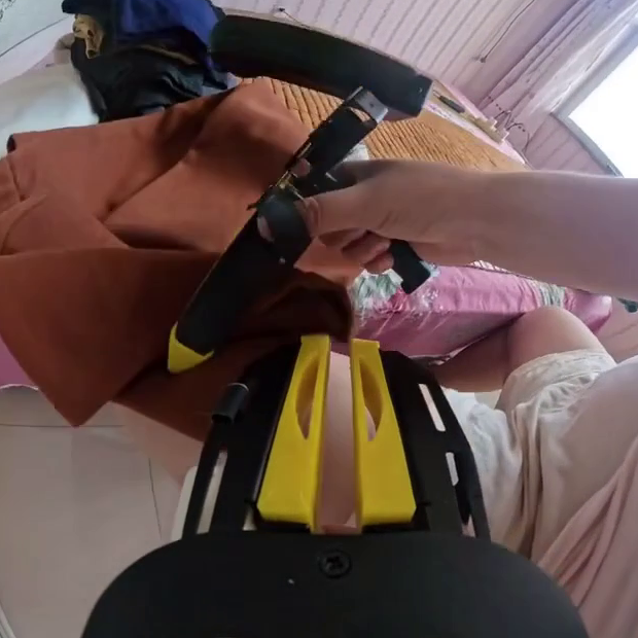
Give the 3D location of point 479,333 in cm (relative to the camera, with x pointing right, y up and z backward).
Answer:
(49.6, -4.2, -81.1)

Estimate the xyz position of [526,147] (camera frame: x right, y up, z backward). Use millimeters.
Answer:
(2065, 1808, -2187)

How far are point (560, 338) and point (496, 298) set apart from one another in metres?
0.20

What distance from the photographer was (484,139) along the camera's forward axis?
57.16 inches

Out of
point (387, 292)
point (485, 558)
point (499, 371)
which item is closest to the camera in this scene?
point (485, 558)

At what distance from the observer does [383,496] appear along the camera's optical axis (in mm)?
62

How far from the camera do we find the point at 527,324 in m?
0.71

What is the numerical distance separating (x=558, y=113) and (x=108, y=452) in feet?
13.46

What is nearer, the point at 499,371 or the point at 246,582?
the point at 246,582

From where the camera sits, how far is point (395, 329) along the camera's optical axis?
0.62 meters

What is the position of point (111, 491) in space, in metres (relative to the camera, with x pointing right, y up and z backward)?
(-0.685, -0.534, -0.694)

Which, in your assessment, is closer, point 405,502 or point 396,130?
point 405,502

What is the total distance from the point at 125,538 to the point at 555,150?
3957mm

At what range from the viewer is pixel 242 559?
0.146 feet

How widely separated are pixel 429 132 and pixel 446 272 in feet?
2.83

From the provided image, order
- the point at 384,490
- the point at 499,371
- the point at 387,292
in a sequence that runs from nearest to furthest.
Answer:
1. the point at 384,490
2. the point at 387,292
3. the point at 499,371

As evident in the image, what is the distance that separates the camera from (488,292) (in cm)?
65.3

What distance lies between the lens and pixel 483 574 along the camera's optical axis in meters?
0.04

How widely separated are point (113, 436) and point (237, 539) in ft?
3.43

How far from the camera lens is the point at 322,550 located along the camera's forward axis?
0.151 feet

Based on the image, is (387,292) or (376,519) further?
(387,292)

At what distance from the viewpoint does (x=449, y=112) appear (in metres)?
1.44

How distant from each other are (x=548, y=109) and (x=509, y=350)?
300.4 centimetres
